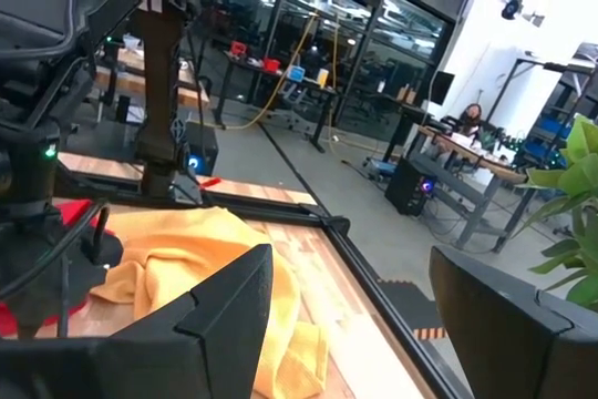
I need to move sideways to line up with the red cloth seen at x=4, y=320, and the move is 31.5 cm to the left.
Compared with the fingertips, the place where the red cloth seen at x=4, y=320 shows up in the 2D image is lower.
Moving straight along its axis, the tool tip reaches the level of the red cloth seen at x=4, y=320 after 17.9 cm.
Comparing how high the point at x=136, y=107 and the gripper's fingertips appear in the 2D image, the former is higher.
